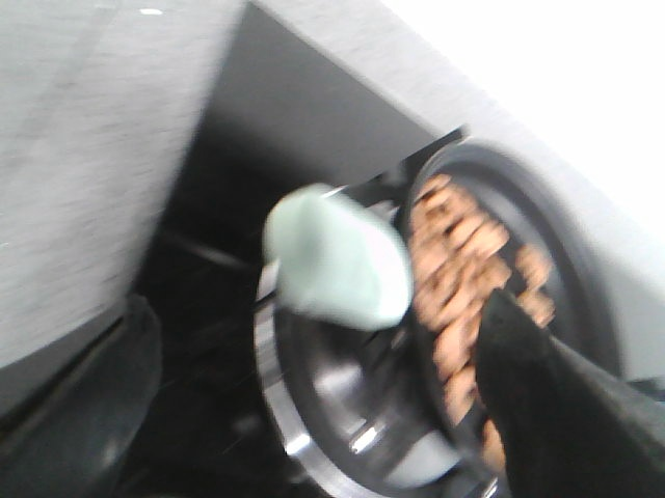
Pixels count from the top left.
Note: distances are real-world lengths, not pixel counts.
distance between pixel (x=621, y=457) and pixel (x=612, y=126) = 519 millimetres
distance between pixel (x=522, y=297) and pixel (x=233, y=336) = 163 millimetres
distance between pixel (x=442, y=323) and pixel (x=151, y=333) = 160 millimetres
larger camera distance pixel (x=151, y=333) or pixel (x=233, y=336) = pixel (x=233, y=336)
